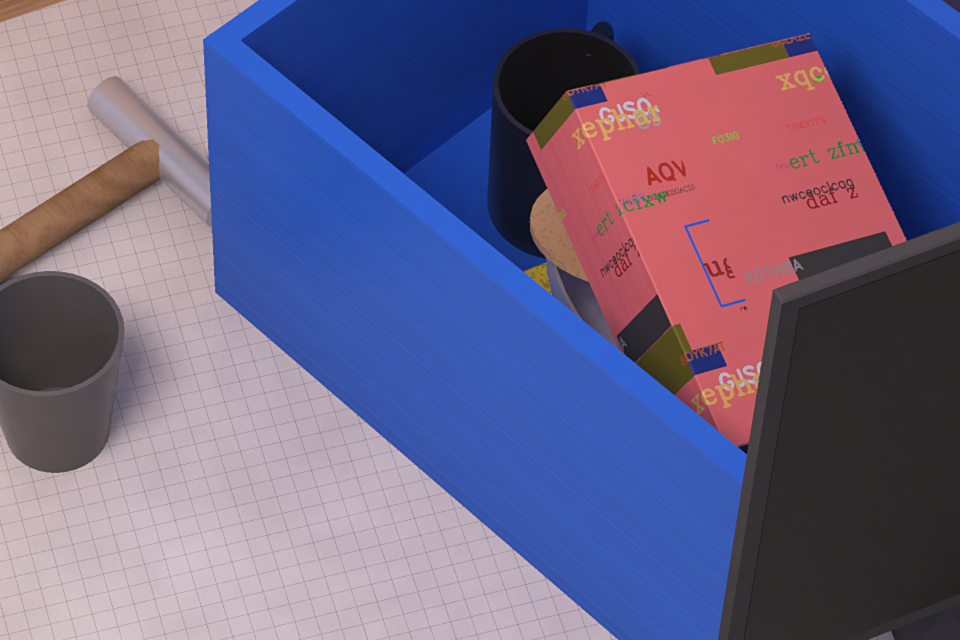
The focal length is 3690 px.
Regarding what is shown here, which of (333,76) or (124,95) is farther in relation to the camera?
(124,95)

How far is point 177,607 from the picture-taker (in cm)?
196.5

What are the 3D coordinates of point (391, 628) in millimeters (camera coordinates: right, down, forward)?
(-47, 164, 1961)

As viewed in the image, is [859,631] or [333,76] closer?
[859,631]

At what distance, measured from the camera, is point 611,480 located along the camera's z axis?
73.16 inches

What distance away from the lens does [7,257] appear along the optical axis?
6.797ft

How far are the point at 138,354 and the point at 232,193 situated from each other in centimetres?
12.4

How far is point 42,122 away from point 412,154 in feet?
0.718

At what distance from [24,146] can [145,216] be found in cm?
8.8

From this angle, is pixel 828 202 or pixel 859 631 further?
pixel 828 202

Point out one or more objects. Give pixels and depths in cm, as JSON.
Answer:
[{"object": "cup", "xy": [54, 354], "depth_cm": 202.3}]

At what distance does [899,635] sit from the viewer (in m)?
1.958

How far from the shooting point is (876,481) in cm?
167.4

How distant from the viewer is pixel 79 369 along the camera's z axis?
6.654 feet

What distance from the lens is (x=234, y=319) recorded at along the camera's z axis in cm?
207.8

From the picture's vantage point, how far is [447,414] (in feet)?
6.416

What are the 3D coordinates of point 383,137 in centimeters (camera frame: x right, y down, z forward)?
(-5.5, -10.3, 209.3)

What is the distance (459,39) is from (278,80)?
216 millimetres
